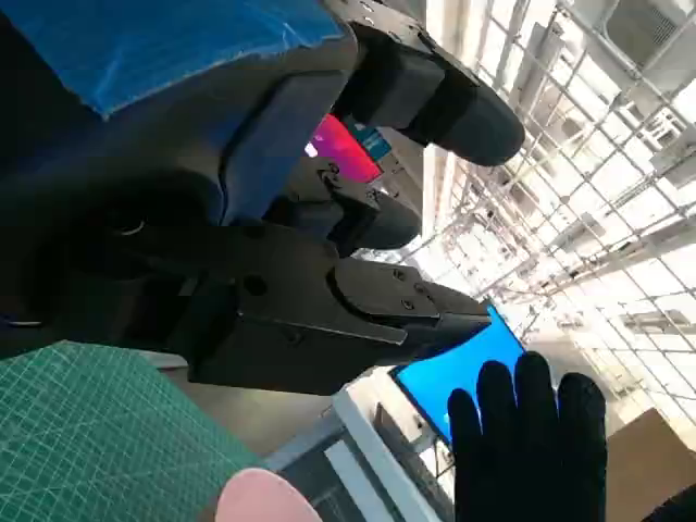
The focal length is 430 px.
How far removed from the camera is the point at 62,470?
0.304 m

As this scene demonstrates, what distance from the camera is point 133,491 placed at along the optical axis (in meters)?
0.350

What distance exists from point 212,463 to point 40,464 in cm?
21.5

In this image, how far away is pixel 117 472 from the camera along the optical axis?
13.70 inches

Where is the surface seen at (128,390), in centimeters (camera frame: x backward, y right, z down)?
(-42.5, -21.9, 12.8)

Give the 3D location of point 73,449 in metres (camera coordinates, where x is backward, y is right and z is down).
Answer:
(-0.322, -0.209, 0.142)

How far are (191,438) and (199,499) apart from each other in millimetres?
71

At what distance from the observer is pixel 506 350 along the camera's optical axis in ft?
3.856

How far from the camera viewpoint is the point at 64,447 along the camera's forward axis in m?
0.317

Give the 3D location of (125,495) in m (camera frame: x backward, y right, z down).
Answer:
(-0.341, -0.179, 0.187)

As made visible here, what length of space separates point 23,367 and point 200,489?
0.210 m

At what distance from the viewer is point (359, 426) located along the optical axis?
966mm

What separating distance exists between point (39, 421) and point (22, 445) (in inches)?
0.98

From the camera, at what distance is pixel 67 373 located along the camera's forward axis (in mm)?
364

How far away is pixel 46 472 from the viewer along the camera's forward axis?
0.292m

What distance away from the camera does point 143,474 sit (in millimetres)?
371
